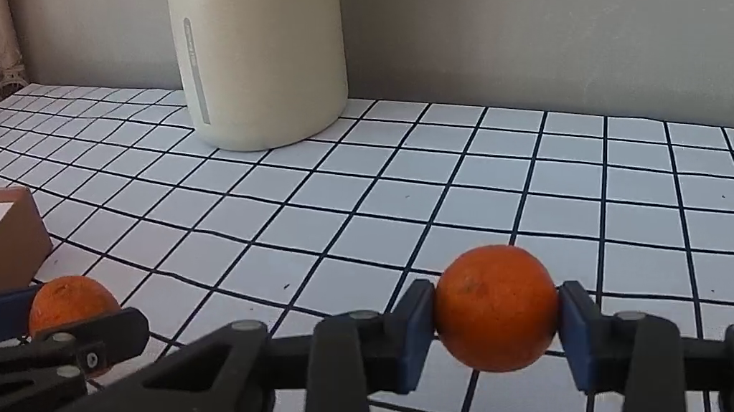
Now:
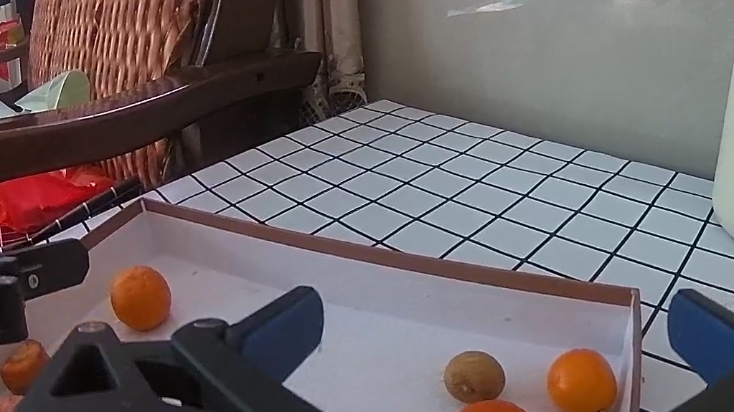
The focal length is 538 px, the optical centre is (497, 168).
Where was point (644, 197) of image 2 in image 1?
[159, 119]
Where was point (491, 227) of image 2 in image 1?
[35, 169]
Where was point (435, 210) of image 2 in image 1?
[9, 165]
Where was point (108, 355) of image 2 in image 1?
on the gripper
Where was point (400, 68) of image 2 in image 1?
[43, 52]
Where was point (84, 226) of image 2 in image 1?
out of view
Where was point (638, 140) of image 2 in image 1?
hidden
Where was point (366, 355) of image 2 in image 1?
out of view
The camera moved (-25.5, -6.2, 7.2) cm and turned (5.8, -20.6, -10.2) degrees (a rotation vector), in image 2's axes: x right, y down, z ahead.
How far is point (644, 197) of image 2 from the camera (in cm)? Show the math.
Match in image 1: (159, 119)
Lens distortion: too large to triangulate
Estimated depth ≈ 43.1 cm
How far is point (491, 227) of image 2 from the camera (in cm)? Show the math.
Match in image 1: (35, 169)
Lens distortion: too large to triangulate
Estimated depth ≈ 39.1 cm
